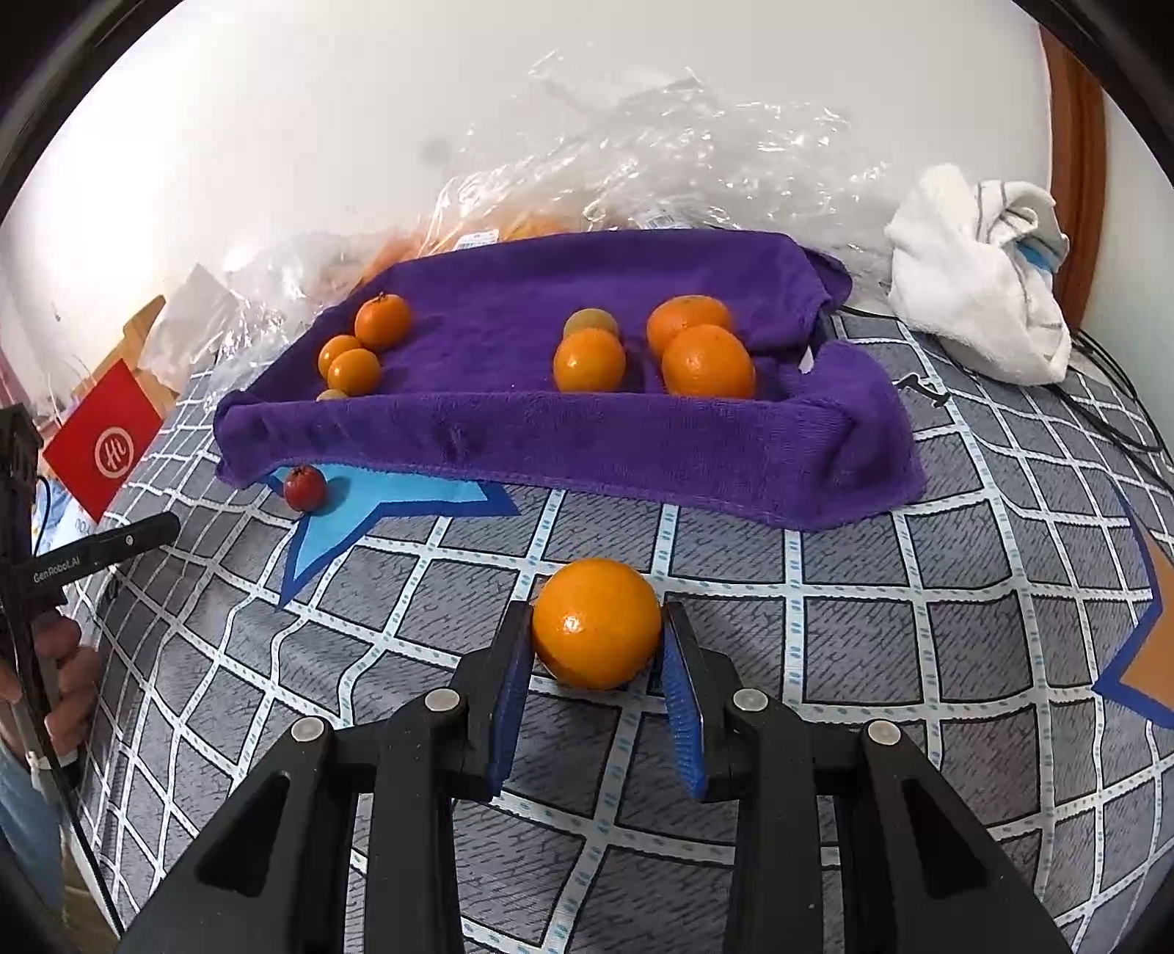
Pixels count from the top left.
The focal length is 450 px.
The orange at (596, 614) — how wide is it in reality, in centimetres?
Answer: about 3.1cm
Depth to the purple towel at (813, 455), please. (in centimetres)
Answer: about 12.9cm
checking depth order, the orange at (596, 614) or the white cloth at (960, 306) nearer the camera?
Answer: the orange
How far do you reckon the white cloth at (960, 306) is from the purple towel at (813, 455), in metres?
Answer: about 0.158m
